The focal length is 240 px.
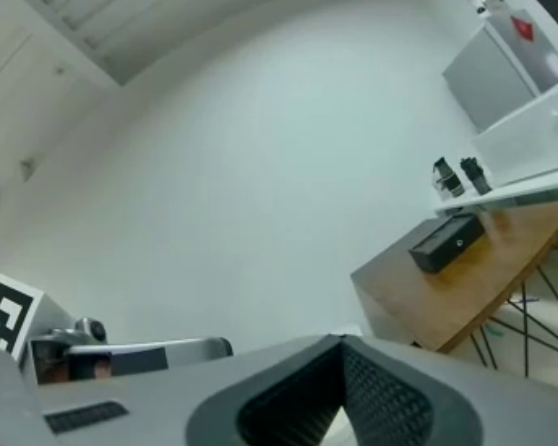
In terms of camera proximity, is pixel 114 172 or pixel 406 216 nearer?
pixel 406 216

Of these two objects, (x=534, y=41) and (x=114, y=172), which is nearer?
(x=534, y=41)

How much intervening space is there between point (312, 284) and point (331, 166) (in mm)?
709

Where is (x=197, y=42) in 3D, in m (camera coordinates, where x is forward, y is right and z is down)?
(1.576, -0.656, -1.285)

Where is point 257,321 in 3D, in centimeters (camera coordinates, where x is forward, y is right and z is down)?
(142.2, -14.3, 58.1)

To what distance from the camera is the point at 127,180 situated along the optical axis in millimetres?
1571

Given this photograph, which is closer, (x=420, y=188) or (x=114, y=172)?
(x=420, y=188)

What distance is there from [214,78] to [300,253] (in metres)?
1.277

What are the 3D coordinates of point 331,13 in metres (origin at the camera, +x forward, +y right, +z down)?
(1.470, 0.307, -1.566)

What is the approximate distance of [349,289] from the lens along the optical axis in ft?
4.484

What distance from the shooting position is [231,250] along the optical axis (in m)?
1.457

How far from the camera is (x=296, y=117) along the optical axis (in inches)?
57.06

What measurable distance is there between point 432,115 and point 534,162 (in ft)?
3.039

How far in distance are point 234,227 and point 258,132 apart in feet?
1.943

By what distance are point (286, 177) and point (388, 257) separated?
2.417 ft

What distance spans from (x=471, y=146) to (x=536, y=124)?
37.11 inches

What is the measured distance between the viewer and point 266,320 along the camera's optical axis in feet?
4.640

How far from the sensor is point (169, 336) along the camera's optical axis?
1489 mm

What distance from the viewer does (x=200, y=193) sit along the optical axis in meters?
1.496

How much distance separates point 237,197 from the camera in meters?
1.466

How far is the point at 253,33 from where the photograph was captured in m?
1.526
